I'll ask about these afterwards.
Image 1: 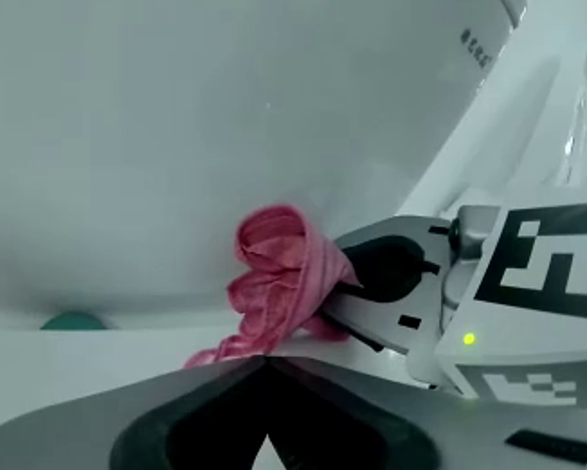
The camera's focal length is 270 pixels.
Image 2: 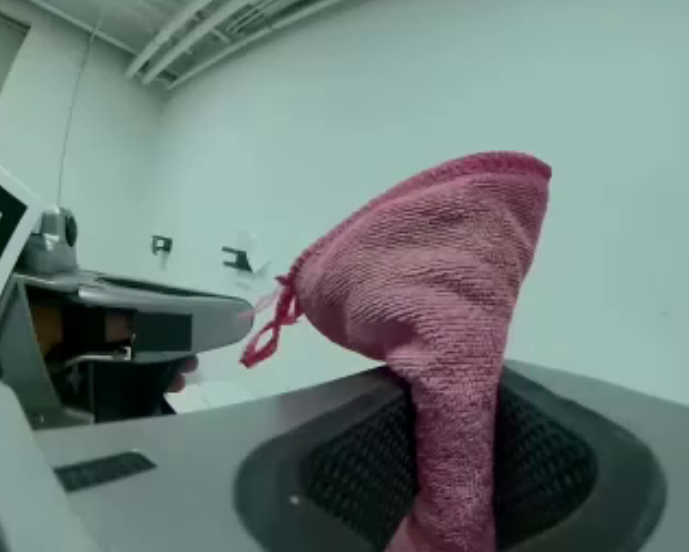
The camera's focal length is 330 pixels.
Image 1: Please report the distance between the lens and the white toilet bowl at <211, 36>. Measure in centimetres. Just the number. 9.2
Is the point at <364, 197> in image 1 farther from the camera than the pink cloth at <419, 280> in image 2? yes
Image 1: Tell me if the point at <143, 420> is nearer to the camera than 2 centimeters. no
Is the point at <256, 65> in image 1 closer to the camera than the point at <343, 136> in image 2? yes
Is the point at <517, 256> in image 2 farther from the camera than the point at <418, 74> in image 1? no
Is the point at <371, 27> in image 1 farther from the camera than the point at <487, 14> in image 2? no
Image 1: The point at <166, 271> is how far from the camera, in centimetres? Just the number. 18.2
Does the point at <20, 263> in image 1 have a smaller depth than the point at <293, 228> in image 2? yes
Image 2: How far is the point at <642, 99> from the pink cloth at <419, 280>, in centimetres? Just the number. 110.0
